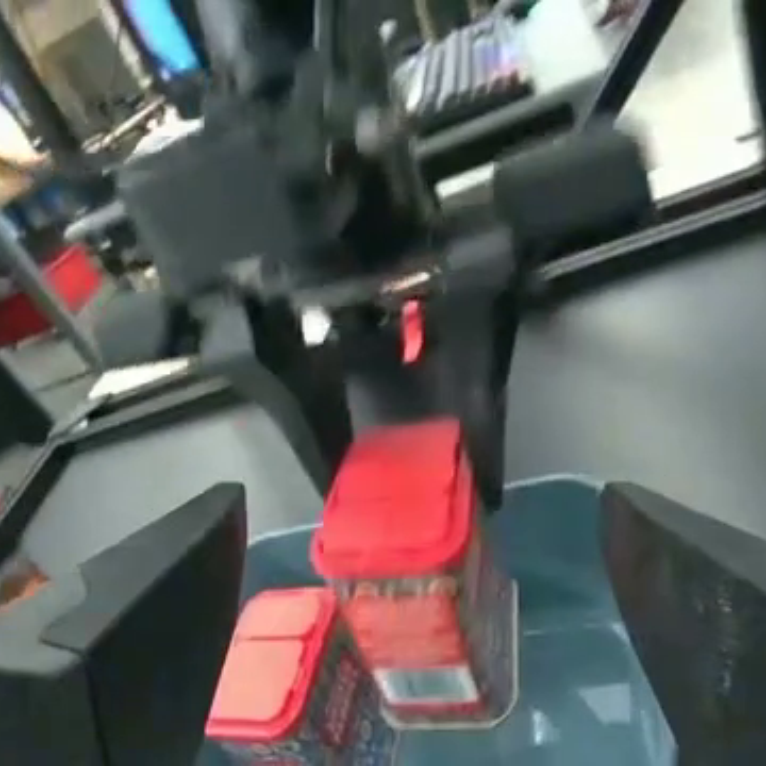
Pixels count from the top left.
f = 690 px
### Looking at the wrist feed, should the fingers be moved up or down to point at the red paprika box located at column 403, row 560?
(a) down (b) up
a

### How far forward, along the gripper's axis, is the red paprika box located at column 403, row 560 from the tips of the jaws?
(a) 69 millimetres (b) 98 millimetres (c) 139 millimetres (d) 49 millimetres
a

